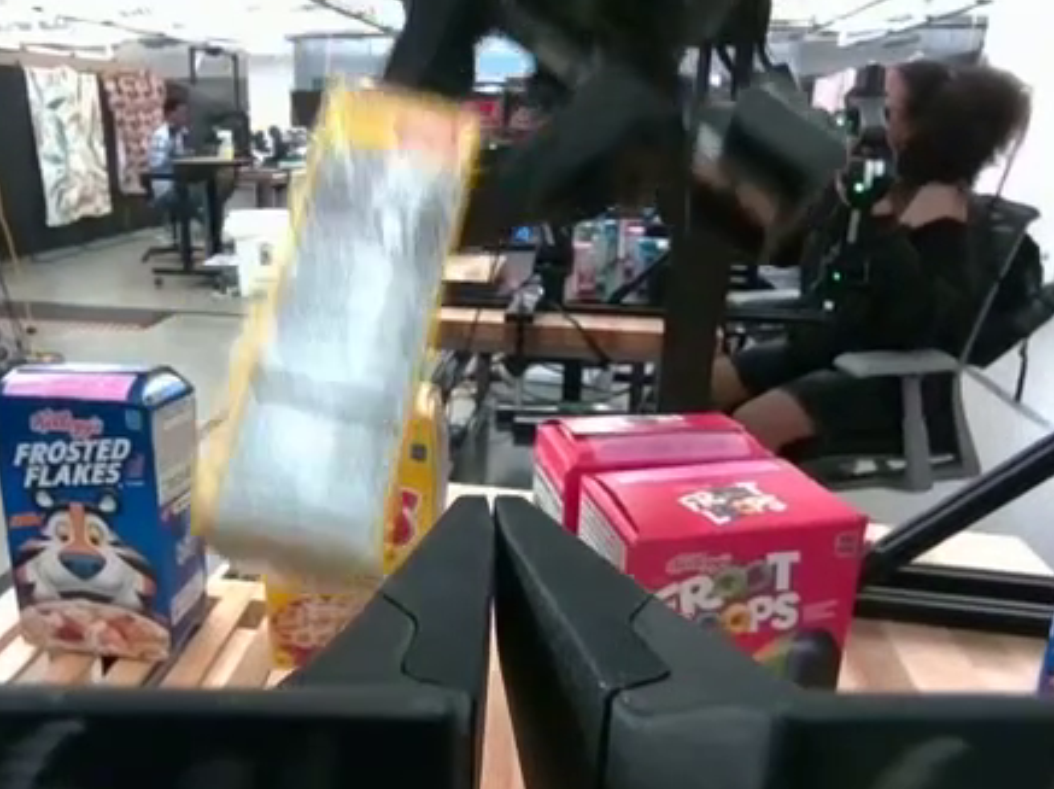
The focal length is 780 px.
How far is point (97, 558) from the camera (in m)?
0.34
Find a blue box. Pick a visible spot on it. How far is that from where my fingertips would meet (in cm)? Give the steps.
Where the fingertips would meet: at (499, 533), depth: about 11.0 cm
Blue box: at (95, 524), depth: about 33.1 cm
Ahead = object depth - fingertip depth = 33.1 - 11.0 = 22.1 cm
Right of the fingertips: about -15.1 cm
Down from the fingertips: about 3.5 cm
Straight-line distance = sqrt(ahead^2 + right^2 + down^2) = sqrt(22.1^2 + (-15.1)^2 + 3.5^2) = 27.0 cm
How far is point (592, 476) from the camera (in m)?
0.25
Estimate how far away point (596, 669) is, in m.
0.06
